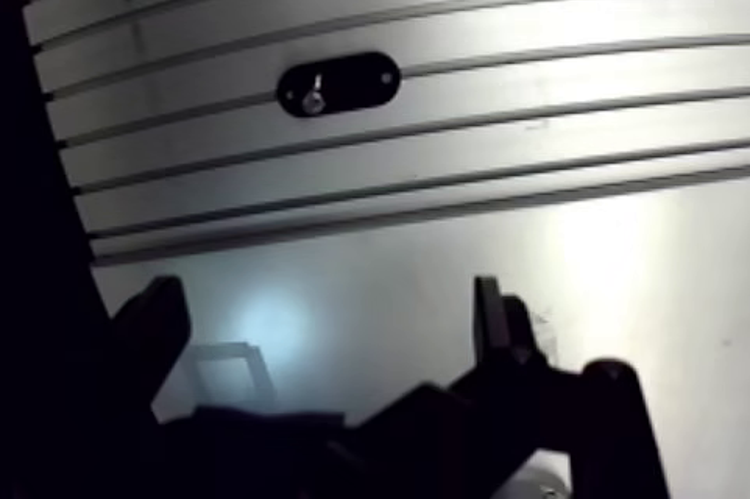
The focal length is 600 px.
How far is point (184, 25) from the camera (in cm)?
46.8
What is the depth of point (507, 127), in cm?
50.8
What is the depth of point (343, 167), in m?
0.52
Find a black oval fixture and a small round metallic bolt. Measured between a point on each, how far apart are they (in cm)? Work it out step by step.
Black oval fixture: at (343, 84), depth ≈ 47.4 cm
Small round metallic bolt: at (314, 103), depth ≈ 44.5 cm
Offset across the image ≈ 2.8 cm
Depth offset = 47.4 - 44.5 = 2.9 cm
Distance = √(offset across the image² + depth offset²) = √(2.8² + 2.9²) = 4.0 cm
